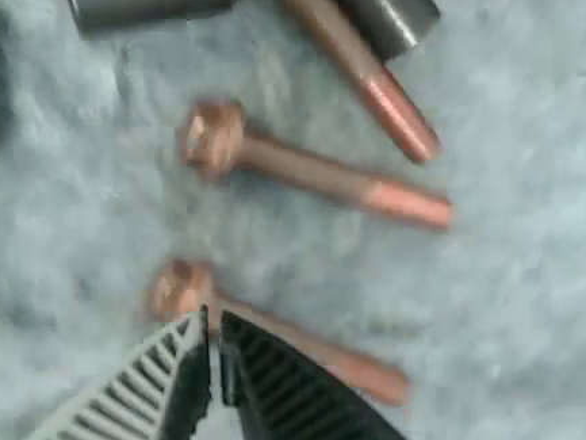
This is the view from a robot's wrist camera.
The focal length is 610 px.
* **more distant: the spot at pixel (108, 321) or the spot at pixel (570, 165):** spot at pixel (570, 165)
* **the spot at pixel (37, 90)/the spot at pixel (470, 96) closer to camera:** spot at pixel (37, 90)
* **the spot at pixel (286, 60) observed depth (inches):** 6
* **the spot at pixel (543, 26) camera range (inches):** 7
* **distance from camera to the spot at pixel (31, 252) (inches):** 5
